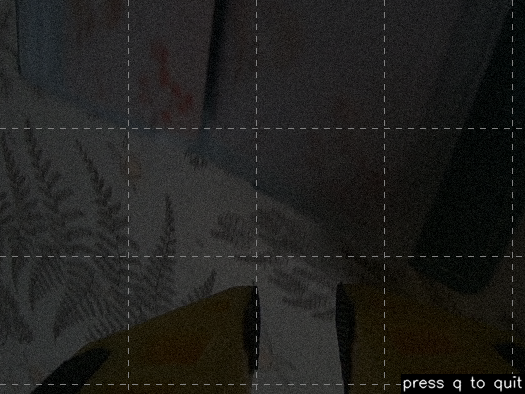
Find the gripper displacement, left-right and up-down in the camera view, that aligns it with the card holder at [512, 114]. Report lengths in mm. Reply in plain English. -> Needs 42 millimeters to the right and 46 millimeters up to point at the card holder at [512, 114].
